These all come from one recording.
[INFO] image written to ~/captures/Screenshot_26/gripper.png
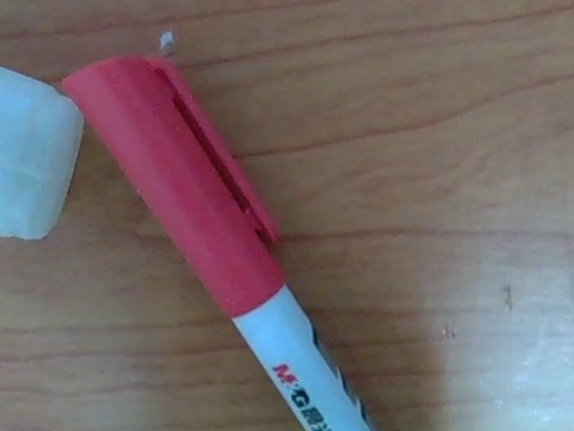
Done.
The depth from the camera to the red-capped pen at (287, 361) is 9.2 cm.
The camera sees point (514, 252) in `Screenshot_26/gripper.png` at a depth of 10.0 cm.
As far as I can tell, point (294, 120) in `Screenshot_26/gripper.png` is 9.8 cm from the camera.
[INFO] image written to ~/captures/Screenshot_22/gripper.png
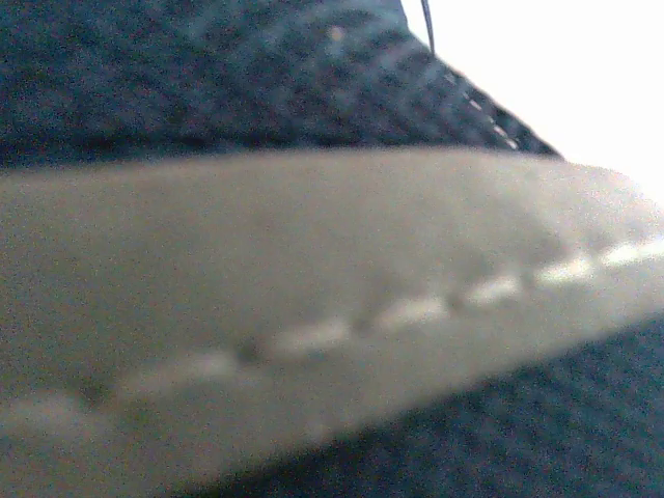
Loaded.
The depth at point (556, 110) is 48.5 cm.
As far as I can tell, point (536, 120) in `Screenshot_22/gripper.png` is 49.6 cm from the camera.
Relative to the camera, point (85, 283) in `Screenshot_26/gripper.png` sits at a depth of 10.3 cm.
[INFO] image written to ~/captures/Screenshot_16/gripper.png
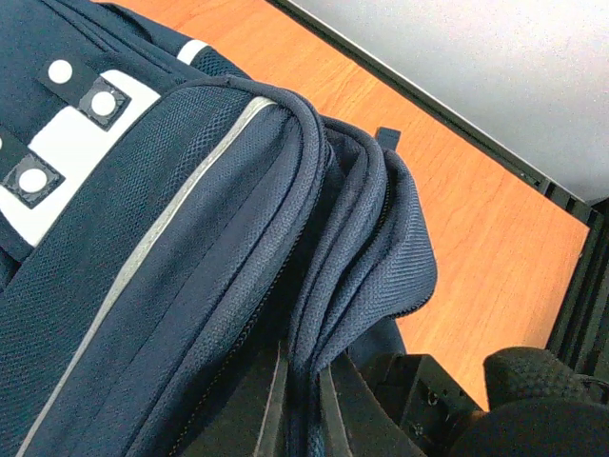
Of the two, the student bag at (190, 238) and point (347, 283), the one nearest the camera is point (347, 283).
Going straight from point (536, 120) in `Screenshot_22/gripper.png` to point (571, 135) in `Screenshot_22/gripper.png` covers 4.3 cm.
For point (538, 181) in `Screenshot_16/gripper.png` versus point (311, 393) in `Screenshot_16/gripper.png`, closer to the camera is point (311, 393) in `Screenshot_16/gripper.png`.
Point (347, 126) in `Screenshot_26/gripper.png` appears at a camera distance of 9.8 cm.
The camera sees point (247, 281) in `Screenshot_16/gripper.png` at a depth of 9.6 cm.
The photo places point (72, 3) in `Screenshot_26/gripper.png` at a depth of 9.7 cm.
